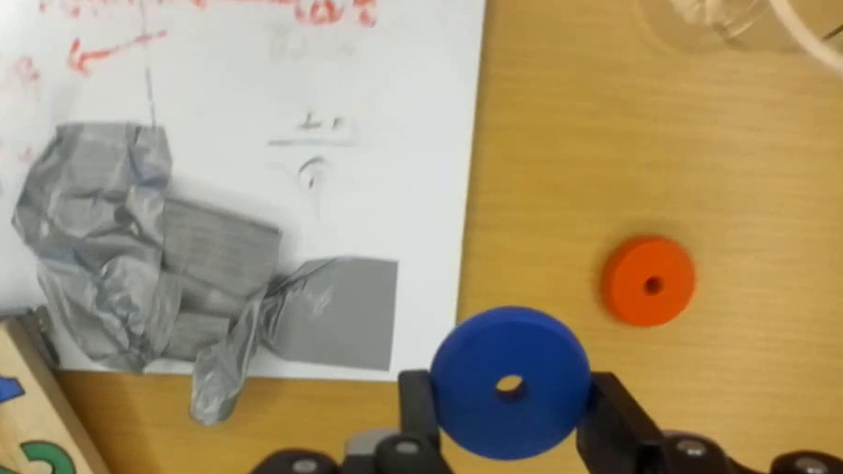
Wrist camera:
Seen through the back of a slide of this image, which side holds the orange disc located at (x=648, y=277), left or right? Return JSON.
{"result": "left"}

Nudge the blue disc located at (x=508, y=419) a little rightward in the picture: are the orange disc located at (x=648, y=277) and the blue disc located at (x=508, y=419) then closer together or further apart? Return JSON.
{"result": "closer together"}

Suppose a cable pulls the blue disc located at (x=508, y=419) and the orange disc located at (x=648, y=277) toward the lens at the same speed. Does the orange disc located at (x=648, y=277) arrive first? Return JSON.
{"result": "no"}

